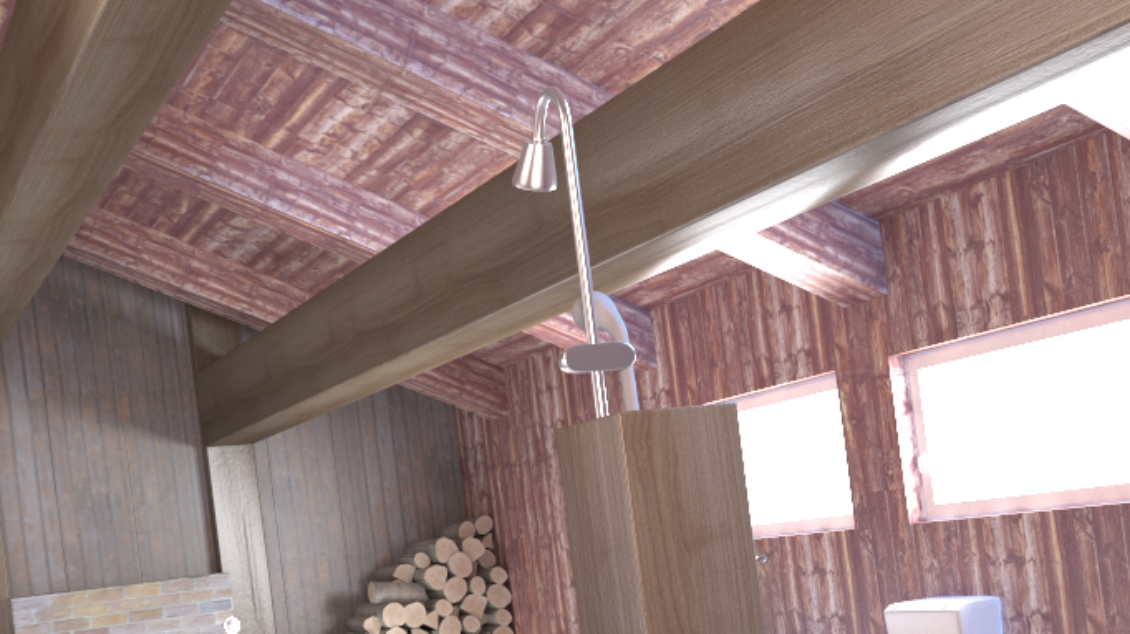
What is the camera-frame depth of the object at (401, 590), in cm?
794.1
